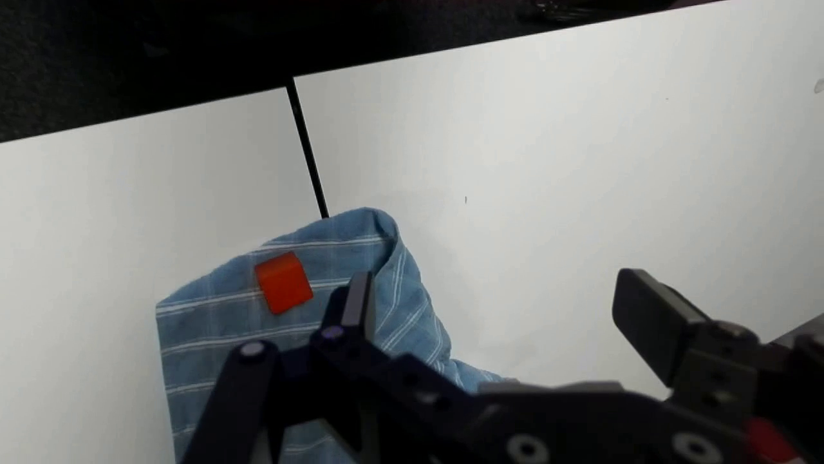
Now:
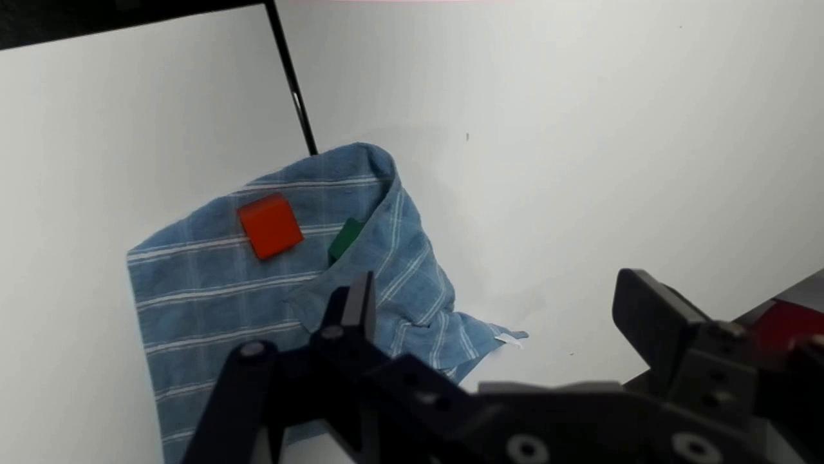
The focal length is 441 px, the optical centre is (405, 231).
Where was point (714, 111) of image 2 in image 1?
[700, 173]
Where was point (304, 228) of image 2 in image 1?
[313, 282]
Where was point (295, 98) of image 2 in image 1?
[311, 170]
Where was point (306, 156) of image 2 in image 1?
[318, 219]
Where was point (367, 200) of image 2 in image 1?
[372, 257]
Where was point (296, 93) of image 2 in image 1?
[311, 166]
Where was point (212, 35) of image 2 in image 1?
[240, 116]
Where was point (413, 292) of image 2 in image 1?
[411, 344]
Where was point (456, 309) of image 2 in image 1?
[451, 357]
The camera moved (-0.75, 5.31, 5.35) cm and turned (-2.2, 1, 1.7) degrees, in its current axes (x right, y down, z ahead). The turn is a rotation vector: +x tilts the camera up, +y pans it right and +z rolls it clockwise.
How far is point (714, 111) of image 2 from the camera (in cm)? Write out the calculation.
Same point in image 1: (700, 173)
Lens distortion: small
Corrected for the turn = (700, 173) rotated by (2.2, -1, -1.7) degrees = (689, 148)
Disparity in y = 148 - 111 = 37 px
Pixels from centre = 148 - 231 = -83 px
Depth = (focal length × move down - pixels from centre × move ahead) / disparity = (441 × 5.31 - (-83) × 5.35) / 37 = (2341.71 - (-444.05)) / 37 = 2785.76 / 37 = 75.3 cm
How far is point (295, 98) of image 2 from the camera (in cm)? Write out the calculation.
Same point in image 1: (311, 170)
Lens distortion: small
Corrected for the turn = (311, 170) rotated by (2.2, -1, -1.7) degrees = (300, 155)
Disparity in y = 155 - 98 = 57 px
Pixels from centre = 155 - 231 = -76 px
Depth = (focal length × move down - pixels from centre × move ahead) / disparity = (441 × 5.31 - (-76) × 5.35) / 57 = (2341.71 - (-406.6)) / 57 = 2748.31 / 57 = 48.2 cm
